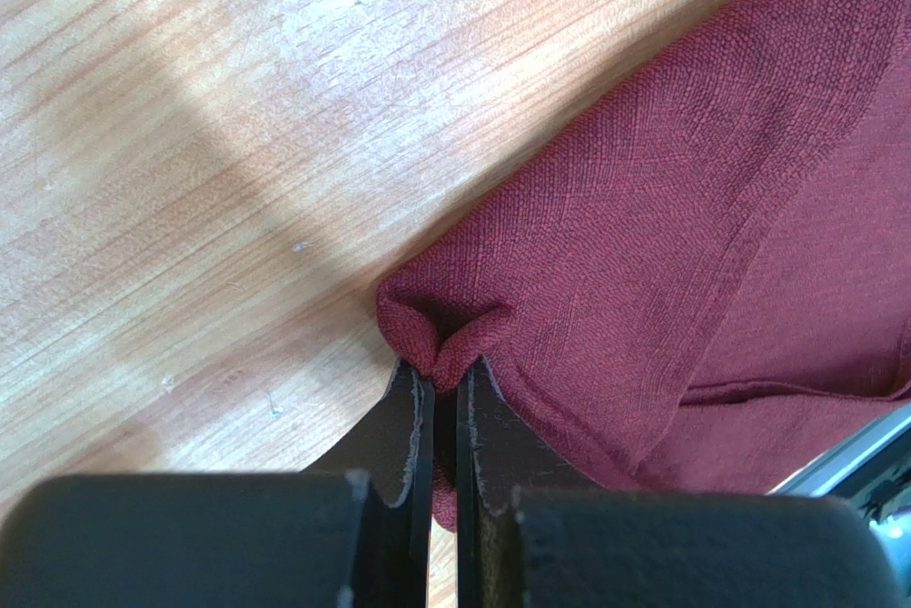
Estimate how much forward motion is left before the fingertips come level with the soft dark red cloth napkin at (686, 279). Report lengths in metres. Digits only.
0.037
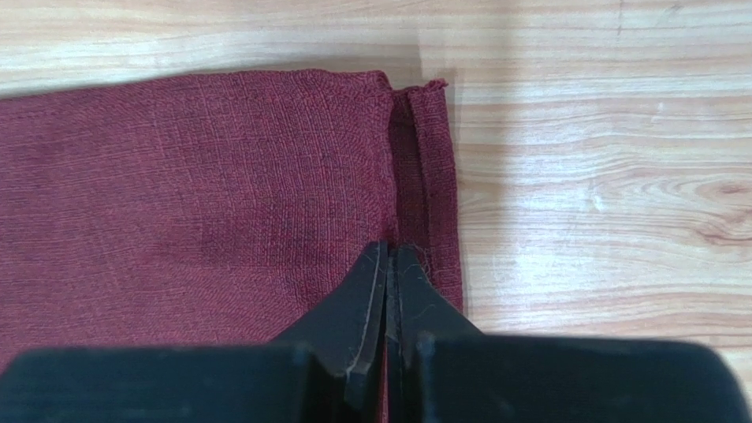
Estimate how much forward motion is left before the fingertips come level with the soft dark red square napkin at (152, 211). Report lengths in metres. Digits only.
0.022
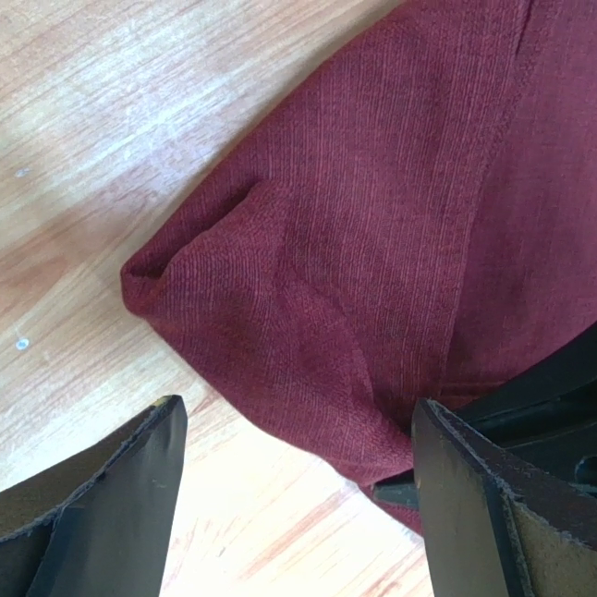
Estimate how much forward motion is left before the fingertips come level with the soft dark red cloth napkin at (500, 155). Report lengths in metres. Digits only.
0.108
